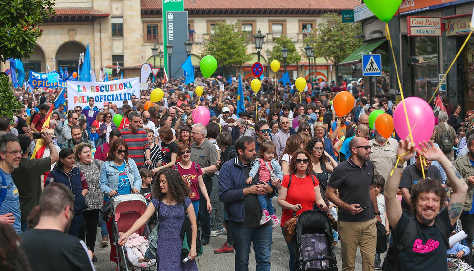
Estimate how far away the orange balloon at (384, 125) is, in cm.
791.4
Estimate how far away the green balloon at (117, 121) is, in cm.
1350.0
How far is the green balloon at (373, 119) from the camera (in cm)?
957.0
